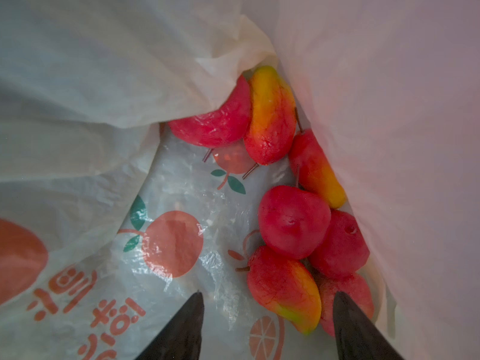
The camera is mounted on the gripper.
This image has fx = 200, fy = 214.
how much the gripper must go left-right, up-down and front-back for touching the red fruit near (293, 214)? In cm, please. Use signs: + is left and up and forward.

[-1.8, 0.2, 6.3]

